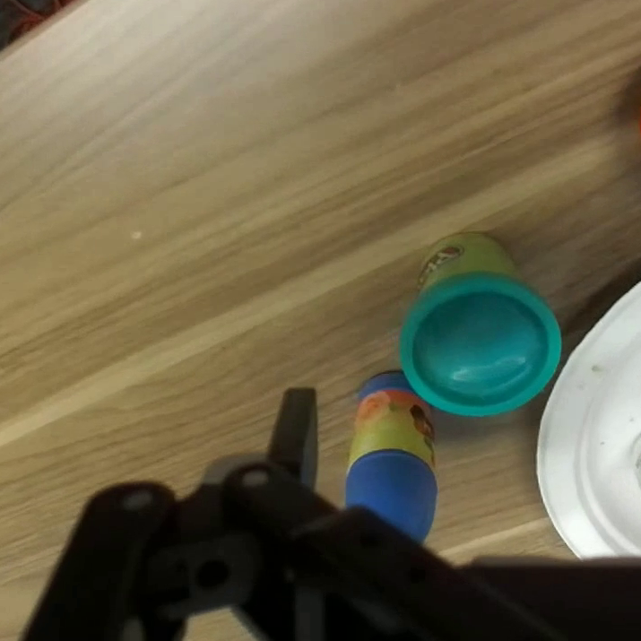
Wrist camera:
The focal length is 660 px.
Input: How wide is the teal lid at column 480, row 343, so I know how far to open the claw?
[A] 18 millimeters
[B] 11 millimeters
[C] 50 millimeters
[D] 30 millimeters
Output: C
